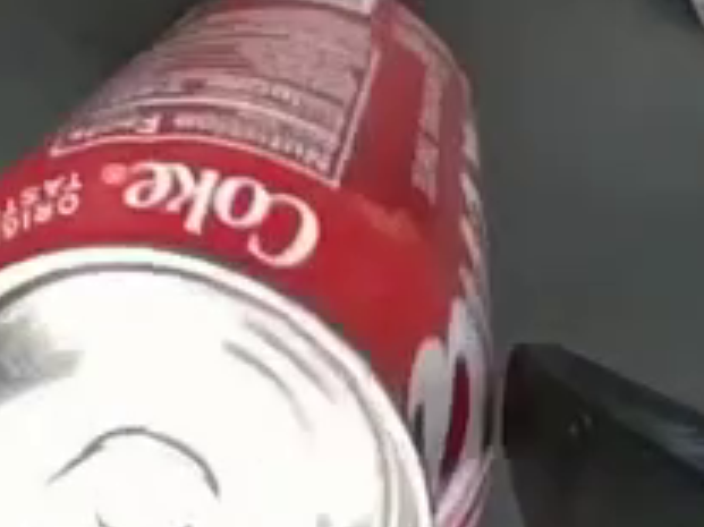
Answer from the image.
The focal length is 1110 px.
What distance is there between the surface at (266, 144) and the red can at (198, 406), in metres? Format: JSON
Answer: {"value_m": 0.027}
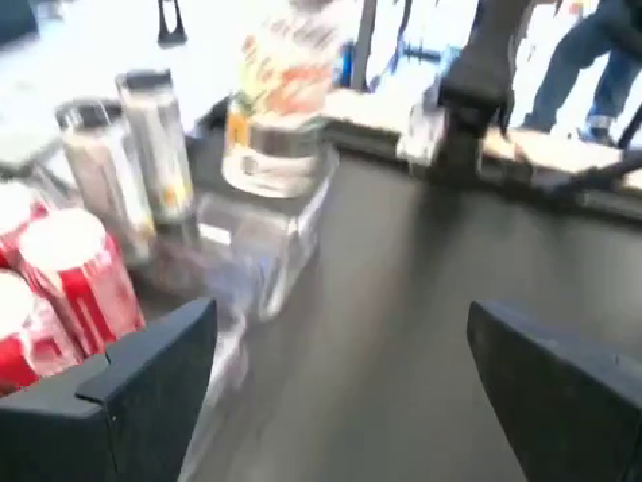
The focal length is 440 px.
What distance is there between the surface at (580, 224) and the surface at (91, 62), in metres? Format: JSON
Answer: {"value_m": 3.003}
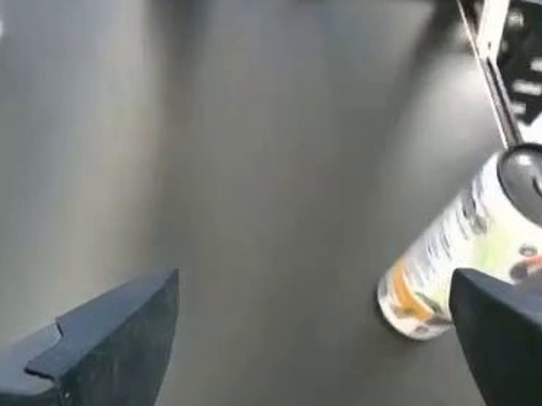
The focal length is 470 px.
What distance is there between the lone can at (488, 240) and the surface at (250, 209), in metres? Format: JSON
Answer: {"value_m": 0.191}
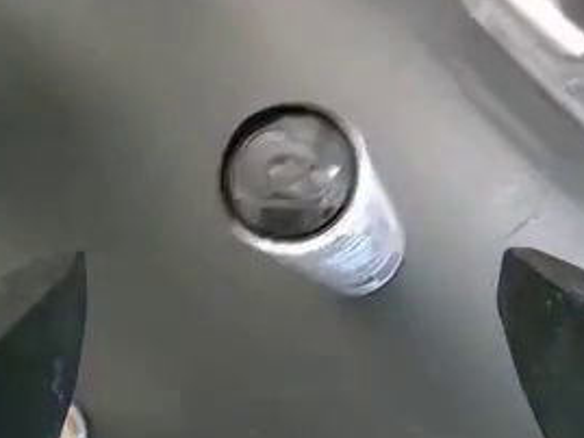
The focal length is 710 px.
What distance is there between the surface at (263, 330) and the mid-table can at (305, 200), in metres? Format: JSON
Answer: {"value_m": 0.172}
